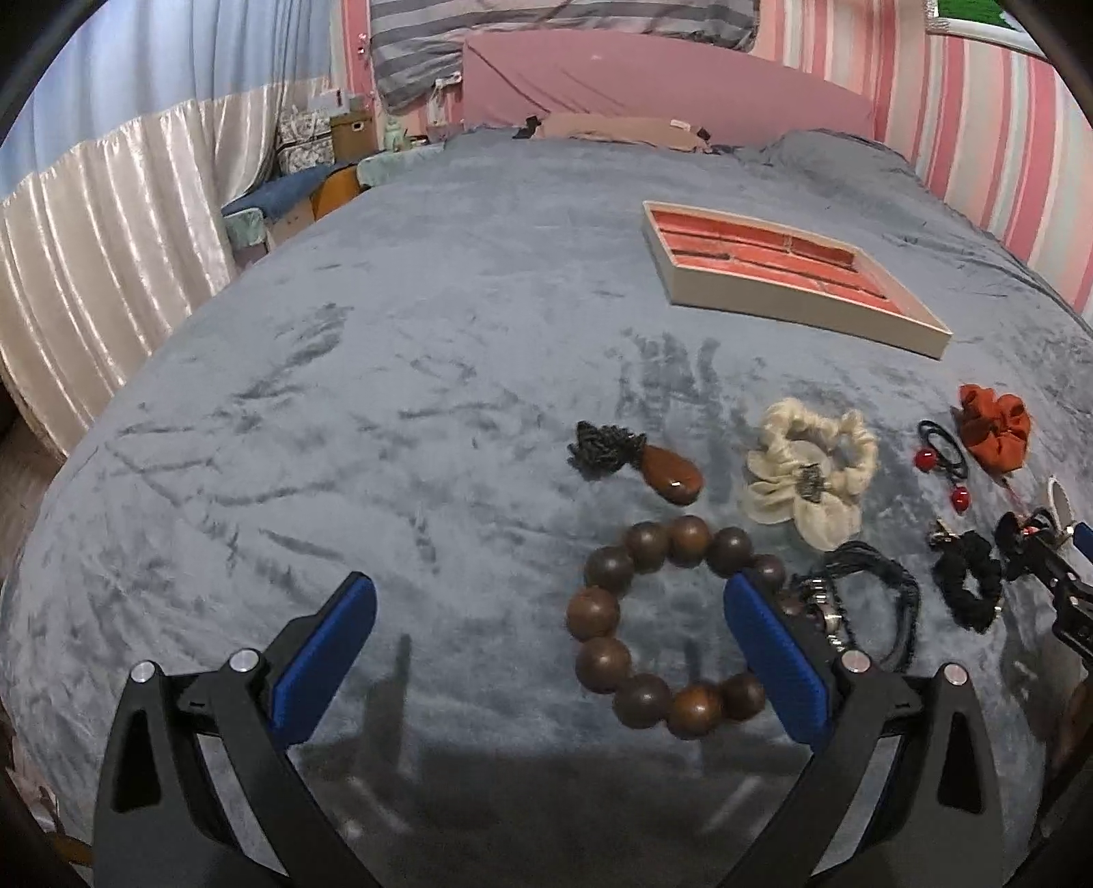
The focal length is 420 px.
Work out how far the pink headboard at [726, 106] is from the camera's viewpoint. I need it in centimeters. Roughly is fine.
126 cm
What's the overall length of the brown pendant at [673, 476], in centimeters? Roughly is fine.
3 cm
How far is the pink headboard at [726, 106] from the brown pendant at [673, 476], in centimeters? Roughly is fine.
199 cm
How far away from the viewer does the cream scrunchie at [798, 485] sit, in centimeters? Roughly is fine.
18 cm
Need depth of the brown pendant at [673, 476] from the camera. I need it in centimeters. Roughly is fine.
19 cm
